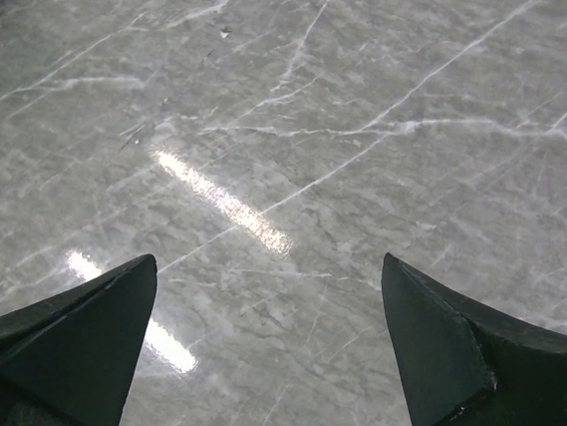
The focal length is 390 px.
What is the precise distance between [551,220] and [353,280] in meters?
0.186

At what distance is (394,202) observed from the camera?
37.0cm

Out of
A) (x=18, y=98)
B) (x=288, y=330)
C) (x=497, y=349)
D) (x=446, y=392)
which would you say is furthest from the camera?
(x=18, y=98)

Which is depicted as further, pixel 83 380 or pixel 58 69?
pixel 58 69

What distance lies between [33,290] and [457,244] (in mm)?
405

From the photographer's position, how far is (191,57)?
1.451ft

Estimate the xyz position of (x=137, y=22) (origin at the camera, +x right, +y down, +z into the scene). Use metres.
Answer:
(-0.175, -0.228, 0.466)

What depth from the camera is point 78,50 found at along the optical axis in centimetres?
46.2

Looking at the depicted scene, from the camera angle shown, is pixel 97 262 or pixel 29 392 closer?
pixel 29 392

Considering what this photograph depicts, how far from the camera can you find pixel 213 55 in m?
0.440

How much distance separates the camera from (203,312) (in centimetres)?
35.6

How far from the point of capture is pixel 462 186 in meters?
0.368

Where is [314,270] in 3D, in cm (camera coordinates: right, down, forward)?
(2.8, 5.3, 35.8)

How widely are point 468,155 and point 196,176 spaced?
0.876 feet

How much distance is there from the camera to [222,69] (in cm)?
43.3

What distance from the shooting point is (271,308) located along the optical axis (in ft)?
1.152

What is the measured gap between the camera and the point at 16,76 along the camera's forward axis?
46.0cm

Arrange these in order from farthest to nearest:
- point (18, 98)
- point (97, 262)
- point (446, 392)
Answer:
point (18, 98), point (97, 262), point (446, 392)

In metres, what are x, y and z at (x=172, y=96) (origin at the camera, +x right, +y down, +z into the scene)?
(-0.121, -0.128, 0.429)

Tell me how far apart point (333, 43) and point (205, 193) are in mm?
215

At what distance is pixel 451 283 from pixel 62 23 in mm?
531

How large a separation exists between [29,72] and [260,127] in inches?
11.57

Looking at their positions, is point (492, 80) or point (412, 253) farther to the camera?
point (492, 80)
